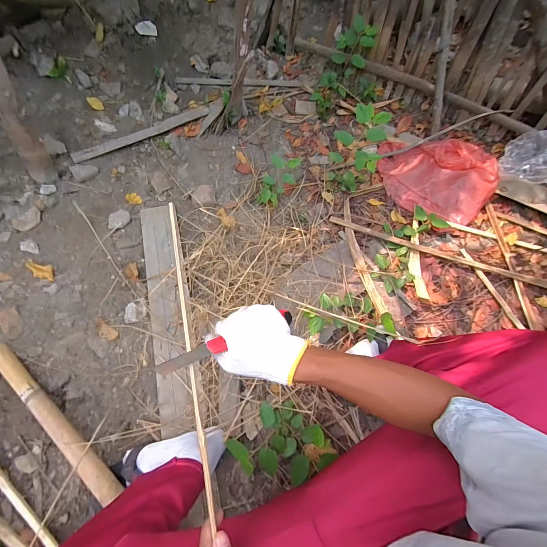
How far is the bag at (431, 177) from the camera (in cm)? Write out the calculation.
Endpoints: (380, 177), (499, 177)
Real size ≈ 41.9 cm
Apparent size = 499 − 380 = 119 px
Focal length ≈ 280 px
Distance from the camera = focal length × real size / apparent size = 280 × 41.9 / 119 = 98.6 cm
